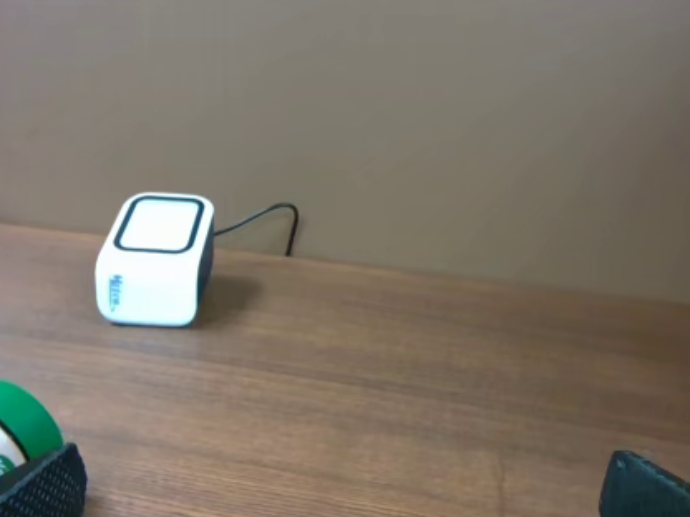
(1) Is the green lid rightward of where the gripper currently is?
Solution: No
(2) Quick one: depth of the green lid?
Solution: 28.6 cm
